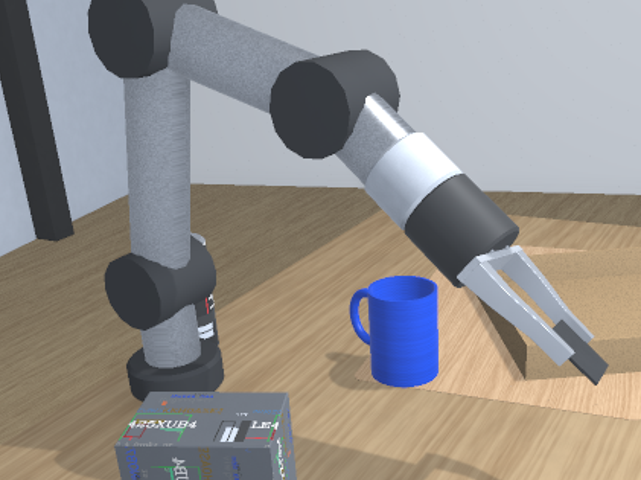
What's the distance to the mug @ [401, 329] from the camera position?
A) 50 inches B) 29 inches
B) 29 inches
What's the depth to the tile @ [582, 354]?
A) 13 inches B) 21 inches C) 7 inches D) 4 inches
B) 21 inches
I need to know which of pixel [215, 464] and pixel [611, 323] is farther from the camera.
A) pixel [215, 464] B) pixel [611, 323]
B) pixel [611, 323]
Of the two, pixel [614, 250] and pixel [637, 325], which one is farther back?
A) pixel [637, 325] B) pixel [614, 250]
B) pixel [614, 250]
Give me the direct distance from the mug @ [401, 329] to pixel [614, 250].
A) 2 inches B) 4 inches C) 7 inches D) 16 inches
D) 16 inches
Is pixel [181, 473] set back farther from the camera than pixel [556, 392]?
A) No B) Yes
A) No
